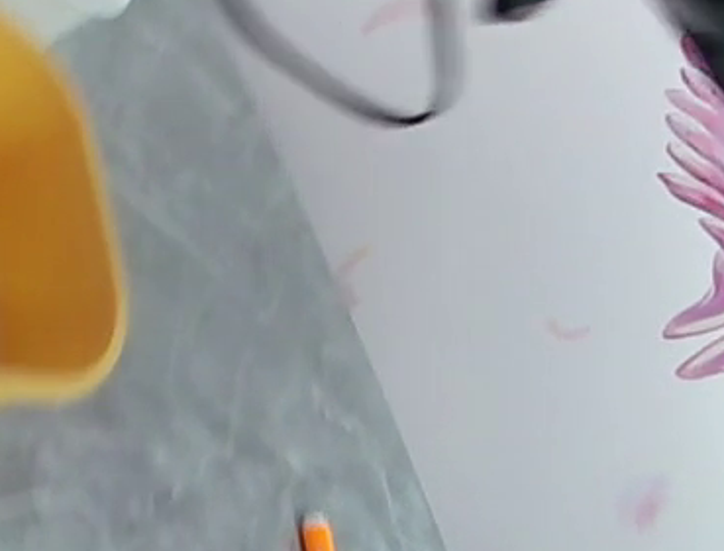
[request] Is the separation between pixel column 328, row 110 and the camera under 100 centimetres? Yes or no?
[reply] yes
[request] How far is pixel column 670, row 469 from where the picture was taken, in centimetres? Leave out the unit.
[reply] 65.5
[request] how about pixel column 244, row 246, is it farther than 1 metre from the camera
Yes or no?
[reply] no
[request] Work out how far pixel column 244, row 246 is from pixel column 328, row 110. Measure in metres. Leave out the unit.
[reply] 0.205
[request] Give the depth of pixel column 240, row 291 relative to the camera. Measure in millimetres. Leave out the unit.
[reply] 513
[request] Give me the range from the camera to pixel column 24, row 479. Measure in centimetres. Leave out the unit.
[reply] 29.3
